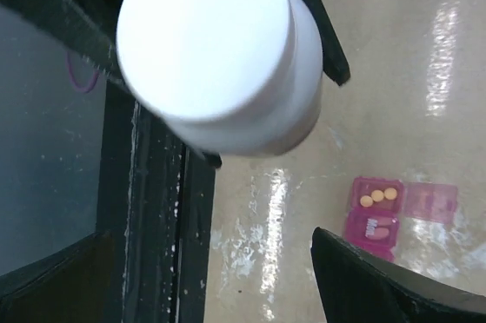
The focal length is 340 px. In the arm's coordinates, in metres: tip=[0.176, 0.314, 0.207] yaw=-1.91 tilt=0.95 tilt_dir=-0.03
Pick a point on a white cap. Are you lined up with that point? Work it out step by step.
White cap: pixel (201, 44)
Going straight down, the gripper lands at: (293, 216)
Gap right in the image: about 0.030 m, after correcting for the viewing angle (in raw pixels, the point is left of the landing spot)
Gap up in the image: about 0.049 m
Image right, in the arm's axes = (cos(yaw), sin(yaw)) = (cos(-1.91), sin(-1.91)) = (-0.333, -0.943)
Image up, in the arm's axes = (-sin(yaw), cos(yaw)) = (0.943, -0.333)
Move = gap right * image right + gap up * image up = 0.030 * (-0.333, -0.943) + 0.049 * (0.943, -0.333) = (0.036, -0.045) m
Goal = tip + move = (0.176, 0.314) + (0.036, -0.045) = (0.212, 0.269) m
Distance to move = sqrt(0.036^2 + (-0.045)^2) = 0.058 m
Lined up (within 0.02 m)? 0.058 >= 0.02, so no
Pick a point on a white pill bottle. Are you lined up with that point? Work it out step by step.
White pill bottle: pixel (220, 57)
Going straight down, the gripper lands at: (293, 216)
Gap right in the image: about 0.033 m, after correcting for the viewing angle (in raw pixels, the point is left of the landing spot)
Gap up in the image: about 0.045 m
Image right, in the arm's axes = (cos(yaw), sin(yaw)) = (cos(-1.91), sin(-1.91)) = (-0.333, -0.943)
Image up, in the arm's axes = (-sin(yaw), cos(yaw)) = (0.943, -0.333)
Move = gap right * image right + gap up * image up = 0.033 * (-0.333, -0.943) + 0.045 * (0.943, -0.333) = (0.031, -0.046) m
Goal = tip + move = (0.176, 0.314) + (0.031, -0.046) = (0.207, 0.268) m
Distance to move = sqrt(0.031^2 + (-0.046)^2) = 0.055 m
Lined up (within 0.02 m)? 0.055 >= 0.02, so no
